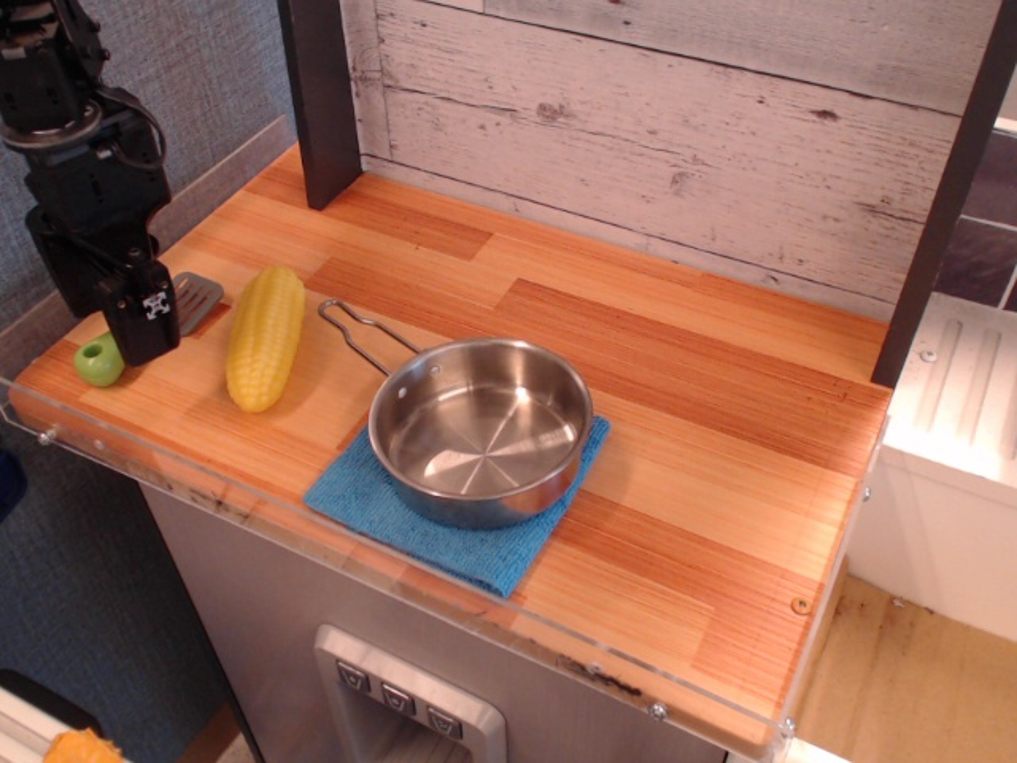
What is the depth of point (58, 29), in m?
0.373
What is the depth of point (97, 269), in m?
0.430
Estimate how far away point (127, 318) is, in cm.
41.4
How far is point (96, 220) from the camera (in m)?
0.411
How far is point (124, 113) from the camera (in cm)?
39.8
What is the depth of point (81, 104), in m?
0.392
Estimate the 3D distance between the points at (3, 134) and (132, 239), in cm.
6.1
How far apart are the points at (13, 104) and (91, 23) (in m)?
0.048
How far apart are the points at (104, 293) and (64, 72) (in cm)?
8.8
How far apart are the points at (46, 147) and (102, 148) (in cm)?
2.4
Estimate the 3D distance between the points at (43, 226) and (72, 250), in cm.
1.6
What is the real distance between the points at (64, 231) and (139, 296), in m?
0.045
